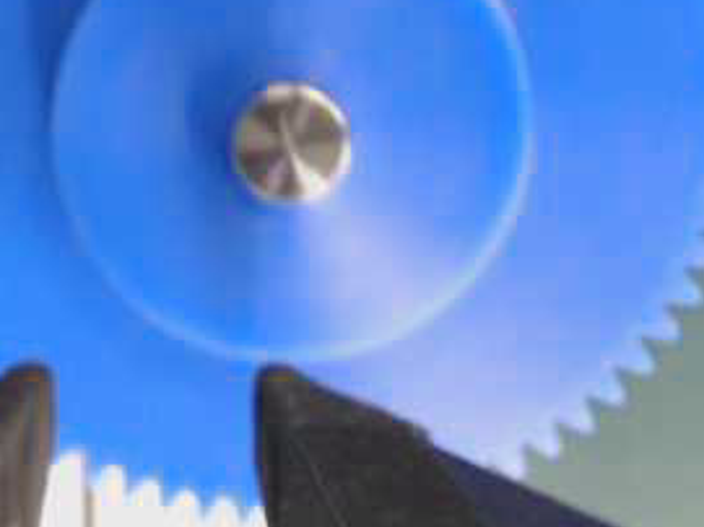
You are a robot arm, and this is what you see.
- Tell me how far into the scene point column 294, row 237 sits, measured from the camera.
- ~17.5 cm
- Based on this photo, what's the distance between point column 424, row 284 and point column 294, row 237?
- ~1.5 cm
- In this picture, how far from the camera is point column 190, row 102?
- ~17.1 cm
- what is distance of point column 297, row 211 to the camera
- ~17.4 cm
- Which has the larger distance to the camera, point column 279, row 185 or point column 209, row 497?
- Point column 209, row 497
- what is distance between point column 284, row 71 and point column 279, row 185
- ~1.2 cm
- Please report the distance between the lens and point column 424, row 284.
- ~17.7 cm
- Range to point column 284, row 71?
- ~17.0 cm
